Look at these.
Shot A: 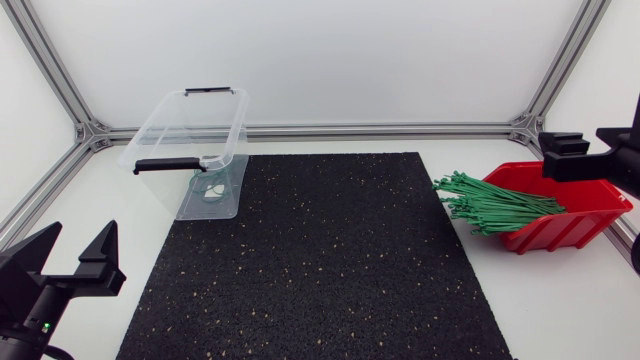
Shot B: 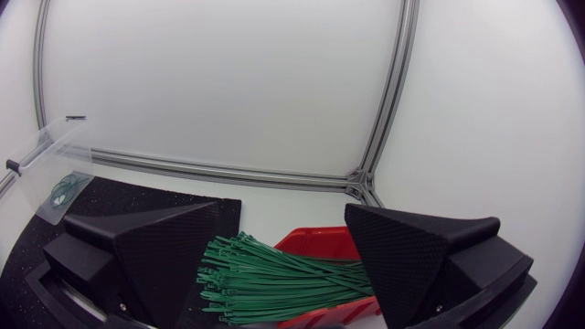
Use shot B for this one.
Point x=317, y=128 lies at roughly 22.6 inches from the camera.
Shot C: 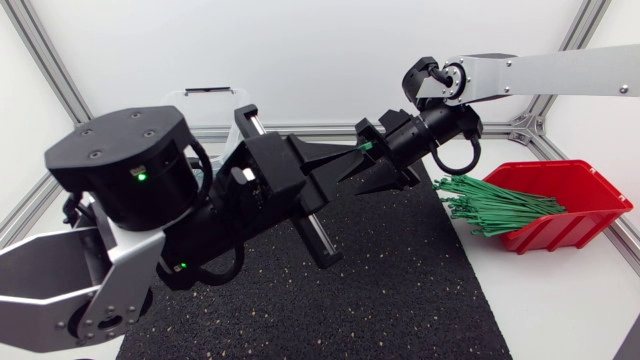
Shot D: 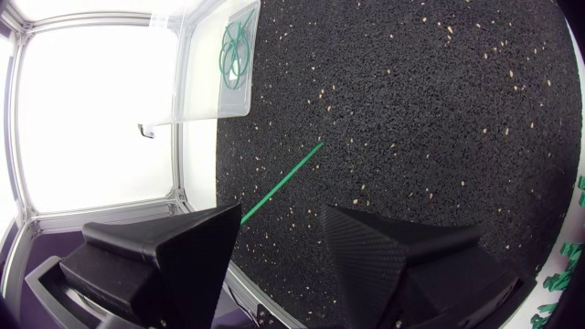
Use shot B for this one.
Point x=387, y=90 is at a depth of 20.0 inches.
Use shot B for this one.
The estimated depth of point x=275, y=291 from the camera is 9.7 inches.
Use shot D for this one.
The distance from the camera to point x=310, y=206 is 10.5 inches.
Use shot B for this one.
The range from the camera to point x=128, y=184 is 17.9 inches.
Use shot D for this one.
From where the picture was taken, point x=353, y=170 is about 8.6 inches away.
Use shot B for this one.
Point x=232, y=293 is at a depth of 8.3 inches.
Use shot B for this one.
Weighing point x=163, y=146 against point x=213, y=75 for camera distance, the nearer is point x=213, y=75.
